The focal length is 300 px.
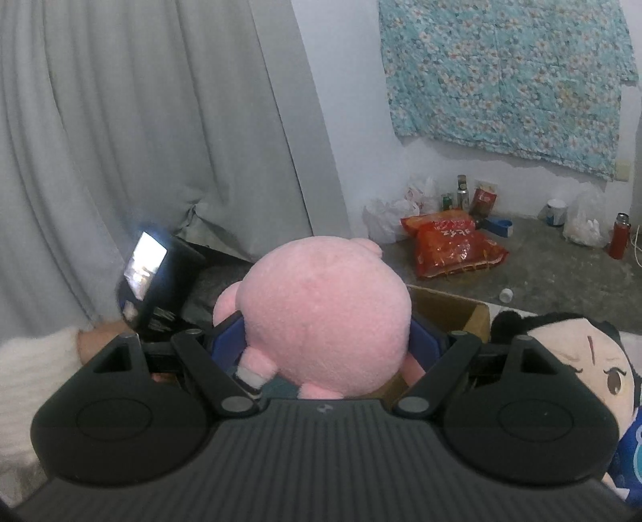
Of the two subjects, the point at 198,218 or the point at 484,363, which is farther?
the point at 198,218

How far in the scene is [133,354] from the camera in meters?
0.070

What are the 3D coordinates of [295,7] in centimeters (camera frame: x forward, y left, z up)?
(97.9, 10.8, 104.4)

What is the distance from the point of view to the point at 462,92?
3.932 ft

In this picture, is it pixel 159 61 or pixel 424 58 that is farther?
pixel 424 58

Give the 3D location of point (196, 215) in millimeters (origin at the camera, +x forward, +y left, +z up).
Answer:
(1357, 594, 178)

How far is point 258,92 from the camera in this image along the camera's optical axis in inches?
49.45

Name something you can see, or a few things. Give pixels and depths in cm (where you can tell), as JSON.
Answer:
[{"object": "grey curtain", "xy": [140, 140], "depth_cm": 106.0}, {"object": "black-haired plush doll", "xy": [581, 361]}, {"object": "round pink plush toy", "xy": [324, 317]}, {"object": "red flask", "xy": [617, 237]}]

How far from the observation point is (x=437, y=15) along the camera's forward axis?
1.062 metres

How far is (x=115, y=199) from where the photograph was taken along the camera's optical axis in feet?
3.447

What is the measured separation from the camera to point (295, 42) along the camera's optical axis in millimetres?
1074

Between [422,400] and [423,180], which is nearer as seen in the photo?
[422,400]

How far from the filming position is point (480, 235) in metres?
1.105

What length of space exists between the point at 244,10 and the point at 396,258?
4.623 feet

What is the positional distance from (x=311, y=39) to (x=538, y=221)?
1.359 meters

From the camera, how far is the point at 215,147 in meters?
1.223
